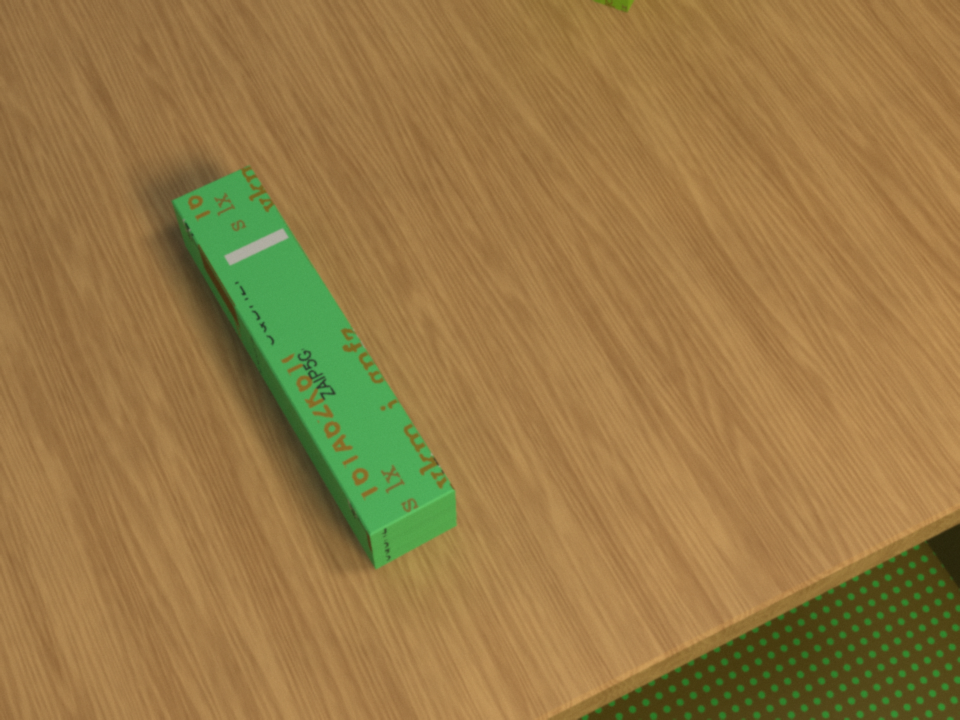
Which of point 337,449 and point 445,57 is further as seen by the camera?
point 445,57

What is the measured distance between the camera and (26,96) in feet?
2.569

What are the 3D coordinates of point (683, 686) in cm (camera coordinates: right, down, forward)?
(17.0, 27.3, 124.9)

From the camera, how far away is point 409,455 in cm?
63.7

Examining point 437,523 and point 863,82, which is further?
point 863,82

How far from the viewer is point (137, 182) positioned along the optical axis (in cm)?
75.6

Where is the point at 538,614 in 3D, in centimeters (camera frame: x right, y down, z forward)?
(2.5, 11.0, 64.4)

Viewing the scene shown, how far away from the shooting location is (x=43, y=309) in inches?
28.33

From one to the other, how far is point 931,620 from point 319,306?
0.796 m

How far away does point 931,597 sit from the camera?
4.220 feet

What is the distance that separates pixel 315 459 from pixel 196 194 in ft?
0.465

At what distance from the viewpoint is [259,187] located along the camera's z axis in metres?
0.706

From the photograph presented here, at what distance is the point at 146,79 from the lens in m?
0.788

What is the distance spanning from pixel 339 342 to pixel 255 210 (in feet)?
0.272

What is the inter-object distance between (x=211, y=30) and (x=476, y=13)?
0.143 meters

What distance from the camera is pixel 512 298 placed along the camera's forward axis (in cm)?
72.2

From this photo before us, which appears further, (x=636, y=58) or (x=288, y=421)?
(x=636, y=58)
